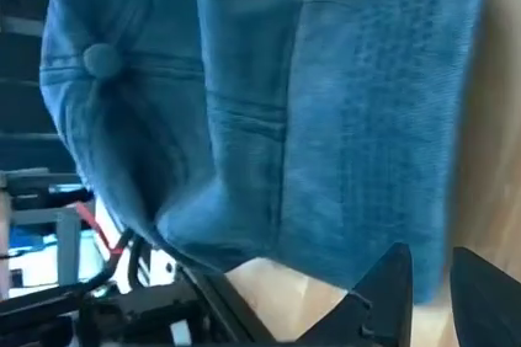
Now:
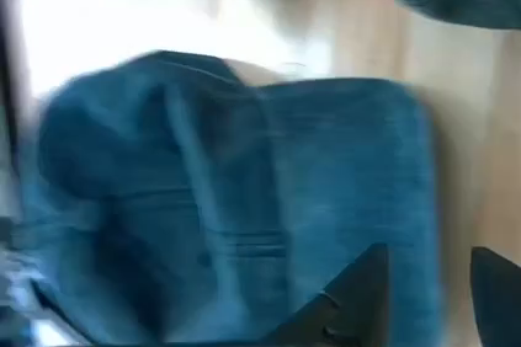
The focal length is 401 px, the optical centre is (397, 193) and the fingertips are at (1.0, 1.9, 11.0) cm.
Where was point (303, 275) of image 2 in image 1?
[297, 166]
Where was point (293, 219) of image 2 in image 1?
[298, 94]
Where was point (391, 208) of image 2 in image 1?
[411, 89]
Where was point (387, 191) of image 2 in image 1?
[411, 66]
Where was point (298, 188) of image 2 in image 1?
[312, 59]
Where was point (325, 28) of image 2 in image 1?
out of view
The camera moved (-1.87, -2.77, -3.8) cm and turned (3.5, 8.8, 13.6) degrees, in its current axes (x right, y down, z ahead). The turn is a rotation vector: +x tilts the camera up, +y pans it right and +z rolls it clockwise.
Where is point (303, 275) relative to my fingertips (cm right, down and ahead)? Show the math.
Match in image 1: (297, 166)
Lens distortion: small
Corrected for the turn = (297, 166) rotated by (-3.5, -8.8, -13.6) degrees = (228, 223)
Shift in x = 228 − 303 = -75 px
Pixels from centre = 228 − 397 = -169 px
Depth = (focal length × move right − pixels from centre × move ahead) ÷ shift = (401 × (-1.87) − (-169) × (-3.8)) ÷ (-75) = (-749.87 − 642.2) ÷ (-75) = -1392.07 ÷ (-75) = 18.6 cm
Right of the camera = (x − centre x) × depth ÷ focal length = (303 − 397) × 18.6 ÷ 401 = -4.4 cm
Down from the camera = (y − centre y) × depth ÷ focal length = (275 − 193) × 18.6 ÷ 401 = 3.8 cm
From the fingertips = (right, down, depth) − fingertips = (-4.4, 3.8, 18.6) − (1.0, 1.9, 11.0) = (-5.4, 1.9, 7.6) cm
Between the fingers? no
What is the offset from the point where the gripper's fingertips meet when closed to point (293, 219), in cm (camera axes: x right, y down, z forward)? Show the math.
Match in image 1: (298, 94)
Lens distortion: small
Corrected for the turn = (298, 94) rotated by (-3.5, -8.8, -13.6) degrees = (213, 149)
Shift in x = 213 − 293 = -80 px
Pixels from centre = 213 − 397 = -184 px
Depth = (focal length × move right − pixels from centre × move ahead) ÷ shift = (401 × (-1.87) − (-184) × (-3.8)) ÷ (-80) = (-749.87 − 699.2) ÷ (-80) = -1449.07 ÷ (-80) = 18.1 cm
Right of the camera = (x − centre x) × depth ÷ focal length = (293 − 397) × 18.1 ÷ 401 = -4.7 cm
Down from the camera = (y − centre y) × depth ÷ focal length = (219 − 193) × 18.1 ÷ 401 = 1.2 cm
From the fingertips = (right, down, depth) − fingertips = (-4.7, 1.2, 18.1) − (1.0, 1.9, 11.0) = (-5.7, -0.7, 7.1) cm
Between the fingers? no
